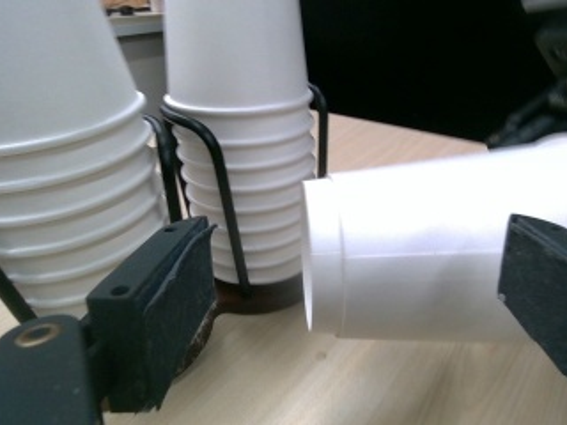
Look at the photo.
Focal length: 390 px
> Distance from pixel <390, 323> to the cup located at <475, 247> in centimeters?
3.8 cm
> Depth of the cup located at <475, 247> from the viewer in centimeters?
11.7 cm
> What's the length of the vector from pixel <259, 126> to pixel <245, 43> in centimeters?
4.2 cm
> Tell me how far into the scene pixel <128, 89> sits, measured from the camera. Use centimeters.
17.8 cm
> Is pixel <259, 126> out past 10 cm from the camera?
yep
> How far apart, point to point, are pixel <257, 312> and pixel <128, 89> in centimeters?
15.6 cm
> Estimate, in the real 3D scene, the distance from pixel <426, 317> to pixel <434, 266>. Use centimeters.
1.9 cm
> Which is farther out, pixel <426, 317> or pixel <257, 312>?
pixel <257, 312>
